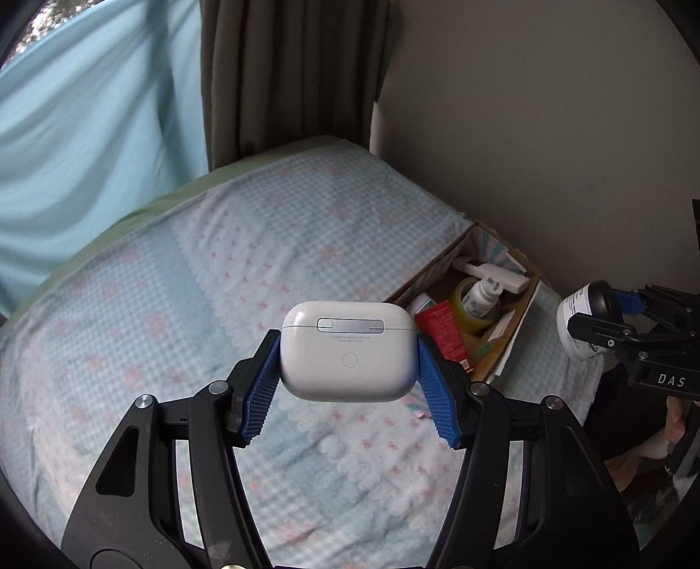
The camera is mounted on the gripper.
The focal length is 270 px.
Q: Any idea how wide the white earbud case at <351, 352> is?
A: Roughly 54 mm
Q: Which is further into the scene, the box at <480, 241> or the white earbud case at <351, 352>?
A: The box
